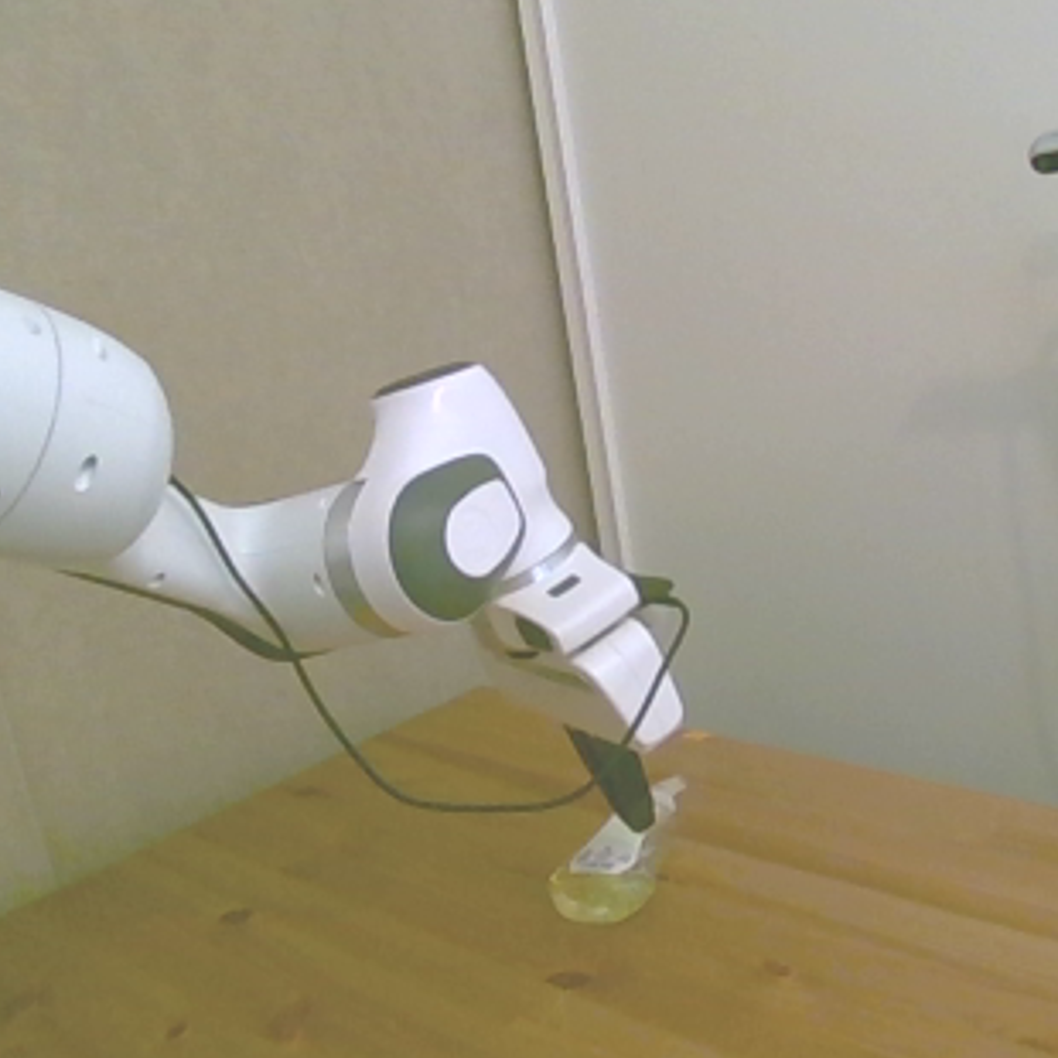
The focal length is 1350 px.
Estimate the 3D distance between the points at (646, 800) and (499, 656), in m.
0.143
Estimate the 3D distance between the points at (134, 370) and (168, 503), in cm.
16.0
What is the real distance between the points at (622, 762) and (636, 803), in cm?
3.6
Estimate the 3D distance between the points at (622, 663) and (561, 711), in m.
0.104
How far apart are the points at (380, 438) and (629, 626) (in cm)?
18.6
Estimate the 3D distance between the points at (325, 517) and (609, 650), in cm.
18.3
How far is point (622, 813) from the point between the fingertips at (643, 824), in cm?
2.1
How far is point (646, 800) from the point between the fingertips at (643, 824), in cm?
2.3
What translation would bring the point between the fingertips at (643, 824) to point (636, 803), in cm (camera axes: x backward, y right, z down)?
1.8, -0.4, -1.8
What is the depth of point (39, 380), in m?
0.532
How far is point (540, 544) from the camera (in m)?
0.831
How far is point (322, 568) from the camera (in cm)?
74.7
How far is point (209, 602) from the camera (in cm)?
75.6
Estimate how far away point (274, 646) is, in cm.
79.4
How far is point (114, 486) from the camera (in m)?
0.564
